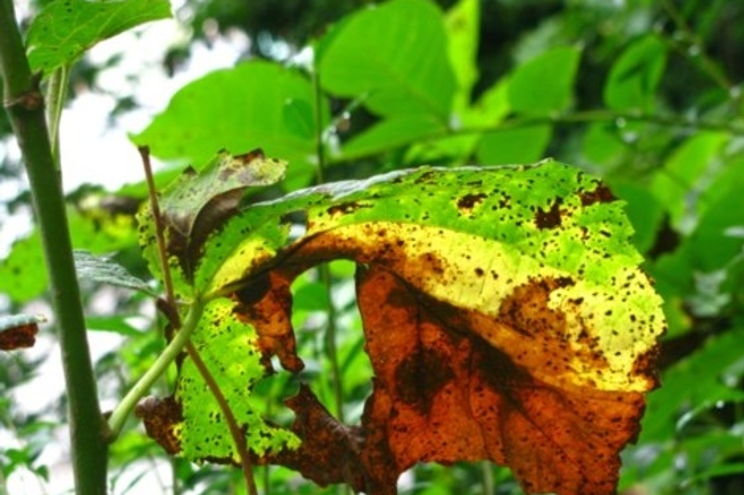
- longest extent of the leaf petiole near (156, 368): 1.6in
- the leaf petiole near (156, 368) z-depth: 18.6in
